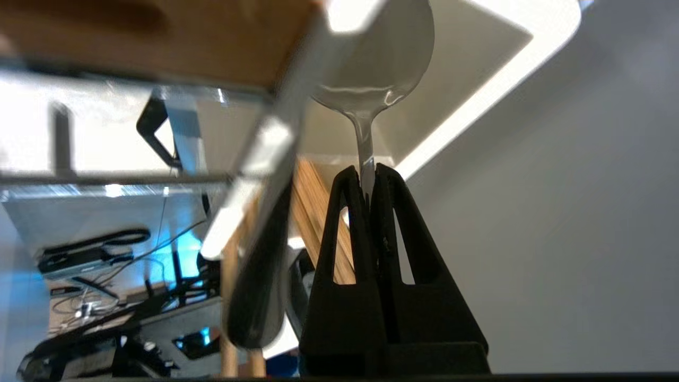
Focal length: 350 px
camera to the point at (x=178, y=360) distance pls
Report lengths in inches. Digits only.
16.4
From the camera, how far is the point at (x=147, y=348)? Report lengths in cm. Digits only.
38.4
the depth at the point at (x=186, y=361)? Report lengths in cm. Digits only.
42.2
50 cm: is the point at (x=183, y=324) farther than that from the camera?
No.
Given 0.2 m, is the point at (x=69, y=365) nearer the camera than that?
No.
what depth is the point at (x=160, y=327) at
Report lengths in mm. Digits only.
375
